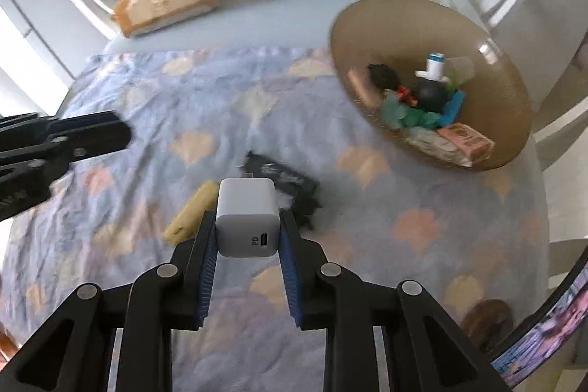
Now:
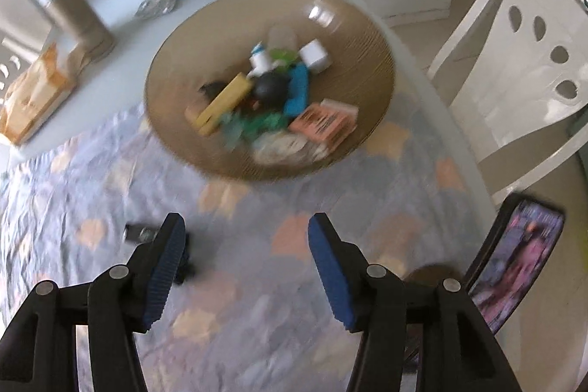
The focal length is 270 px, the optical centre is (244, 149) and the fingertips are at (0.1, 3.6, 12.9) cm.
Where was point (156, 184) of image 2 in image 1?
[295, 127]
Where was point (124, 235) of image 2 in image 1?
[240, 162]
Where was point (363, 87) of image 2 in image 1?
[501, 128]
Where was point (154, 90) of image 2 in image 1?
[334, 46]
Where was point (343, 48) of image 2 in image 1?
[495, 90]
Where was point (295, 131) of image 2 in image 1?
[444, 137]
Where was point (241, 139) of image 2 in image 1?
[401, 122]
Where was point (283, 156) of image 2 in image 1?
[437, 150]
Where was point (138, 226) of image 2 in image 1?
[264, 158]
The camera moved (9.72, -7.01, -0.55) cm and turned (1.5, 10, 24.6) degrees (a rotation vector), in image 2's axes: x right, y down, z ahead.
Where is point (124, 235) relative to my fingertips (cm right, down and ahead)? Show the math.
Same point in image 1: (240, 162)
Lens distortion: too large to triangulate
Estimated depth ≈ 27.7 cm
Right of the camera ≈ -13.8 cm
Down from the camera ≈ 9.9 cm
From the fingertips = (right, down, depth) - fingertips = (-13.8, 9.9, 27.7) - (0.1, 3.6, 12.9) = (-13.9, 6.3, 14.8) cm
Between the fingers? no
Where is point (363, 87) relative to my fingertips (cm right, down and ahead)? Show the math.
Same point in image 1: (501, 128)
Lens distortion: too large to triangulate
Estimated depth ≈ 25.9 cm
Right of the camera ≈ 12.5 cm
Down from the camera ≈ -6.5 cm
From the fingertips = (right, down, depth) - fingertips = (12.5, -6.5, 25.9) - (0.1, 3.6, 12.9) = (12.4, -10.1, 13.0) cm
Between the fingers? no
